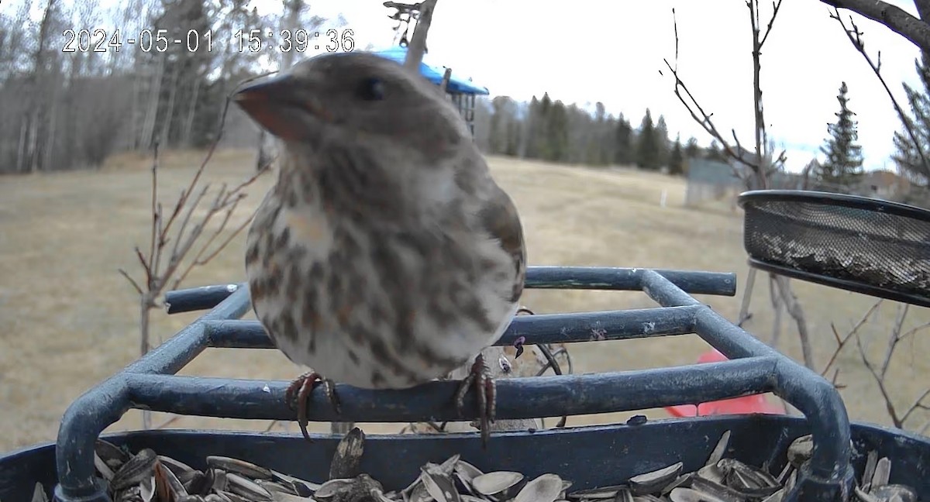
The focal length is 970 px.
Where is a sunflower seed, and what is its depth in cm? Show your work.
Location: (239, 466)
Edges: (206, 459), (273, 475)
Size in the image = √((273 − 206)² + (475 − 459)²) = 69 px
Physical size ≈ 1.3 cm
Depth = focal length × physical size ÷ size in the image = 970 × 1.3 ÷ 69 = 18.3 cm
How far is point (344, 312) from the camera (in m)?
0.15
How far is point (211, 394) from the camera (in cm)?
16.8
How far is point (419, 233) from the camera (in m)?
0.15
